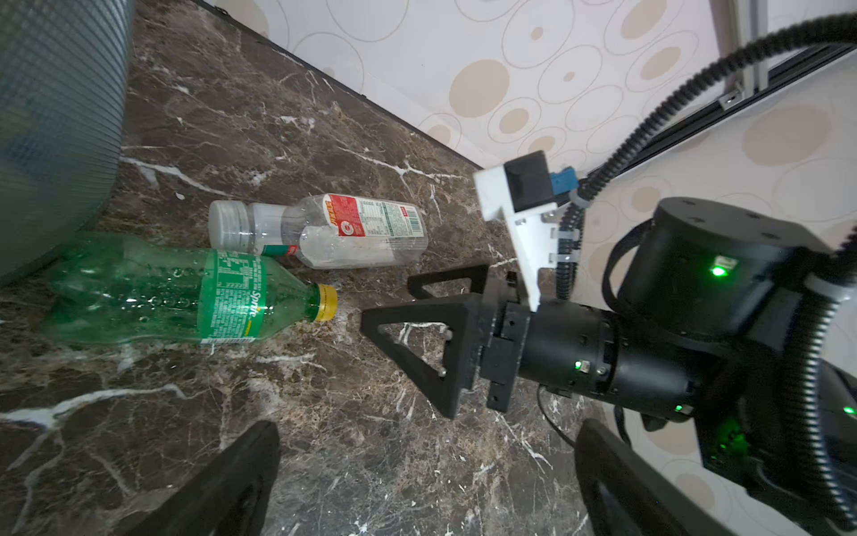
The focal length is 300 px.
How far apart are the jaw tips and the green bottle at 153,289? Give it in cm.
17.8
